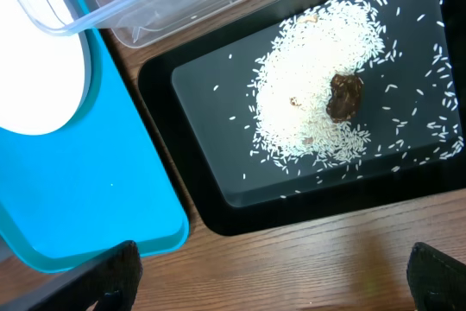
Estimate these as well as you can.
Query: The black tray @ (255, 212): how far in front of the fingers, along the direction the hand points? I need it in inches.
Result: around 7.4 inches
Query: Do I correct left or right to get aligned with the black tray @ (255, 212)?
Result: left
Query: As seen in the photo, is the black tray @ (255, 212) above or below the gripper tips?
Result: above
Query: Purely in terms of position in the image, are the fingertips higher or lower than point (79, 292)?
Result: higher
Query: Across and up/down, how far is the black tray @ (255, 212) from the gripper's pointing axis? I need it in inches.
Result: left: 0.8 inches, down: 4.7 inches
